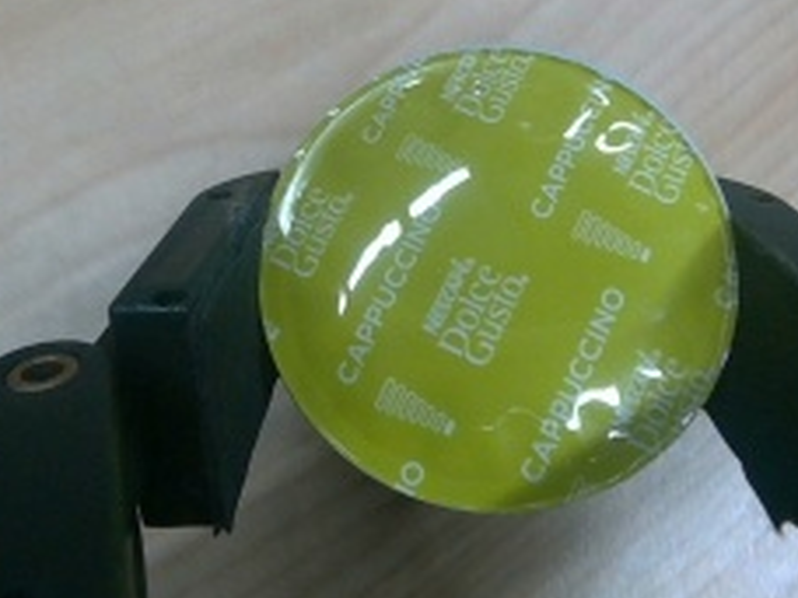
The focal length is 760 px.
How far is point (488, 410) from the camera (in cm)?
7.0
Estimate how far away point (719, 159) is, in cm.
14.8
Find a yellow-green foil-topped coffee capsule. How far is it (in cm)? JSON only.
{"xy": [498, 264], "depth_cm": 7.4}
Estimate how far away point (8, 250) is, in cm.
13.7
